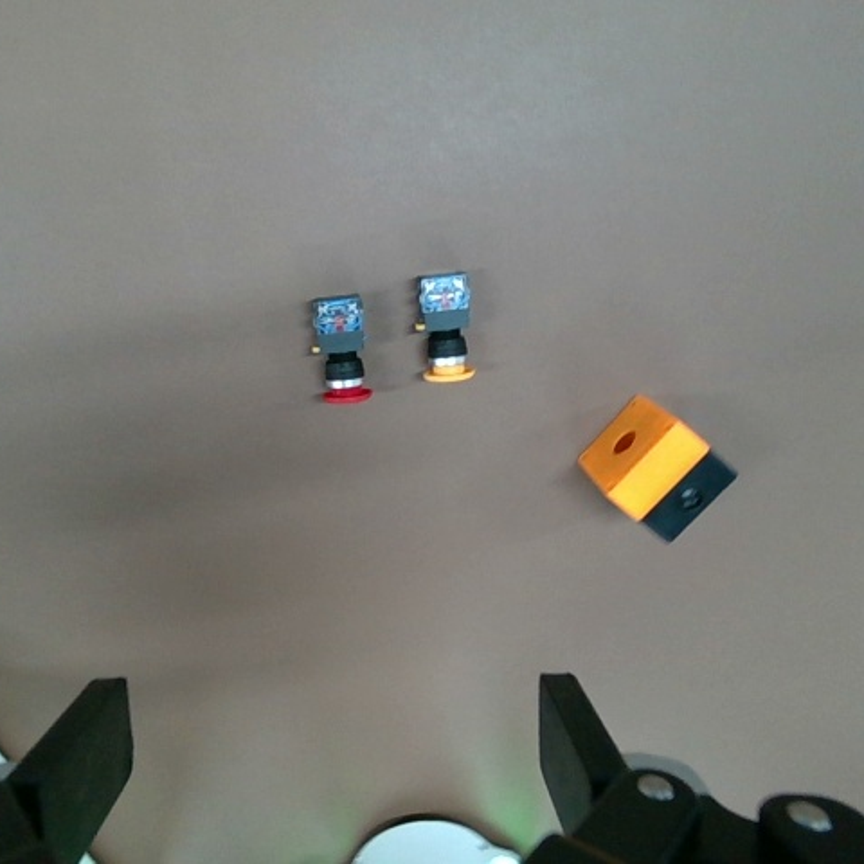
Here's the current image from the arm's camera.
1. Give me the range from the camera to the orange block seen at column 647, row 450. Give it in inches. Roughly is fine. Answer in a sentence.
Seen from the camera, the orange block seen at column 647, row 450 lies at a depth of 19 in.
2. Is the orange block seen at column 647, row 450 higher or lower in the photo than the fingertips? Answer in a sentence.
In the photo, the orange block seen at column 647, row 450 appears higher than the fingertips.
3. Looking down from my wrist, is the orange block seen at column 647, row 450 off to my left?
no
